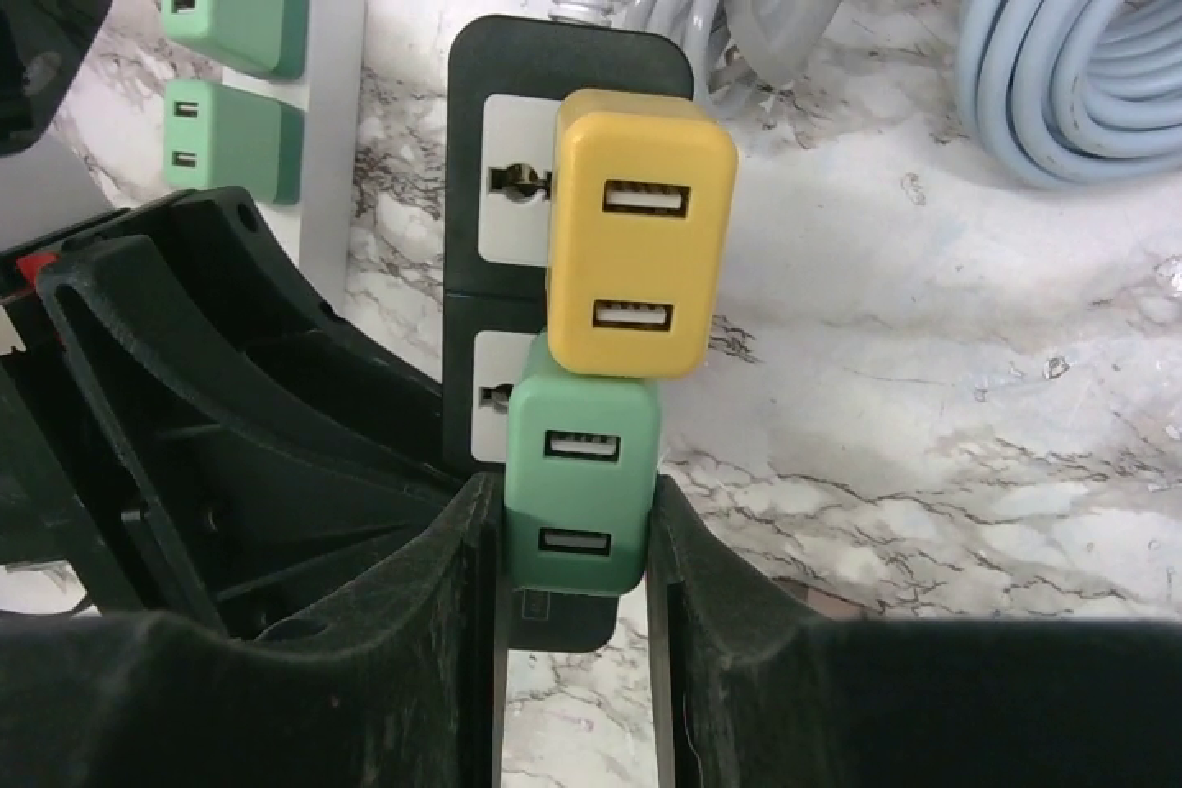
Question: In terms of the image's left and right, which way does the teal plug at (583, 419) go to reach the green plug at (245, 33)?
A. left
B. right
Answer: A

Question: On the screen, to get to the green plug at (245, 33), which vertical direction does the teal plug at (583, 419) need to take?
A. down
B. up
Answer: B

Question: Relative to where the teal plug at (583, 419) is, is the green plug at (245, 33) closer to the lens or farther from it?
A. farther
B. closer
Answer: A

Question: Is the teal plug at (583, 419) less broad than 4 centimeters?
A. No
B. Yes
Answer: B

